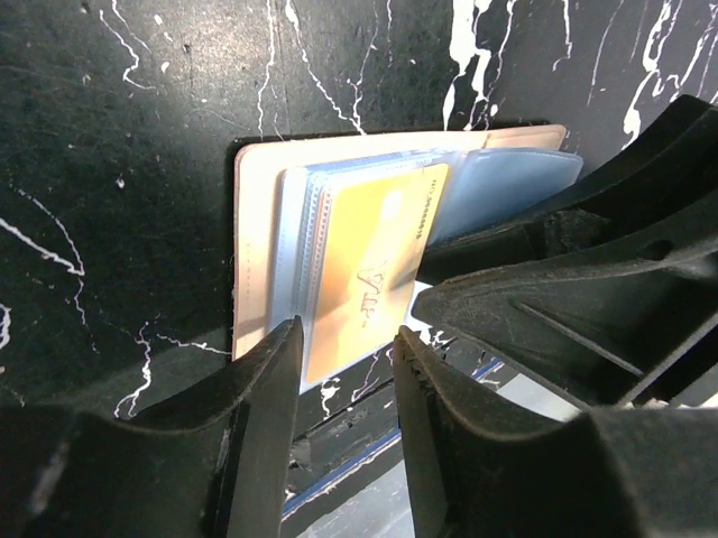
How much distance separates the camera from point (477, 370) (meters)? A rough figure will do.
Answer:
0.34m
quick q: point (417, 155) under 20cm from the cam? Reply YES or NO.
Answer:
YES
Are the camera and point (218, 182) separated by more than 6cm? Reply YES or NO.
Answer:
YES
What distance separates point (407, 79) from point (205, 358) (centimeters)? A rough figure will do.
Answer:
12cm
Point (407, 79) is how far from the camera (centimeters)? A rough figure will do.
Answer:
14cm
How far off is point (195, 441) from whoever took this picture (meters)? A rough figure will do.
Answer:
0.05m
